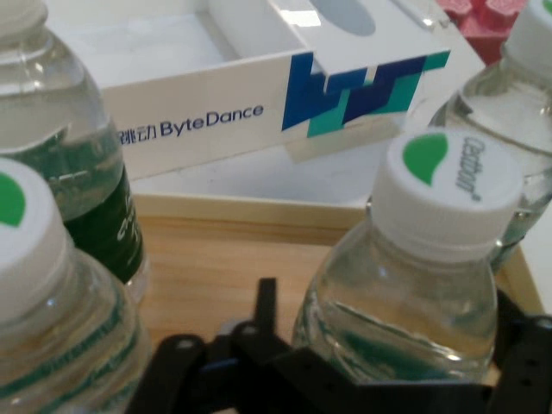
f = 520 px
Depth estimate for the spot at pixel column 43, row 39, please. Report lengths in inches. 7.0 in
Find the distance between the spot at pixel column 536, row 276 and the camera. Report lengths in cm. 34.1 cm
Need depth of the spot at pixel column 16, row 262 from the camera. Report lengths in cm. 9.5 cm
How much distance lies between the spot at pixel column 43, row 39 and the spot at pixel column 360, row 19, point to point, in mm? 274 mm
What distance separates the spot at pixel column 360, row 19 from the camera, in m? 0.396 m
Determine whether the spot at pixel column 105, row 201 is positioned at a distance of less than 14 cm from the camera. no
